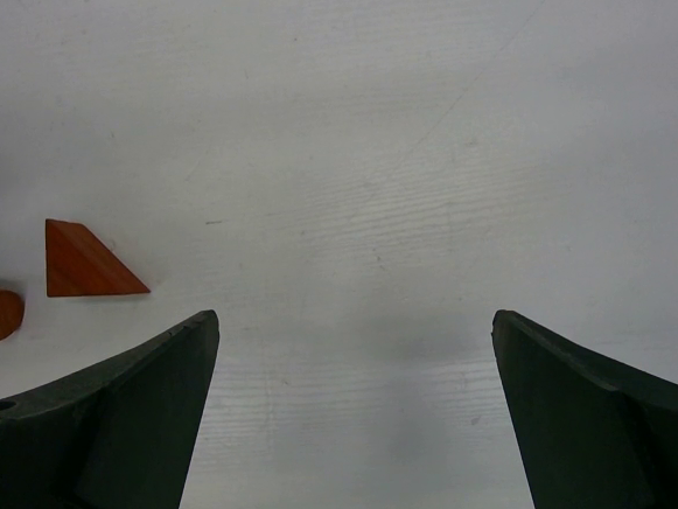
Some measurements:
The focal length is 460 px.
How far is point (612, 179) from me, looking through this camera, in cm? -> ~23.3cm
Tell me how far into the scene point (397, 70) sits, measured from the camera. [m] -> ~0.249m
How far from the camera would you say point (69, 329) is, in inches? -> ~10.3in
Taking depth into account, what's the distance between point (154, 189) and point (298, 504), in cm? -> ~19.0cm
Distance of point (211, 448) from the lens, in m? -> ~0.253m
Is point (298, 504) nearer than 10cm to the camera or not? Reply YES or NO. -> NO
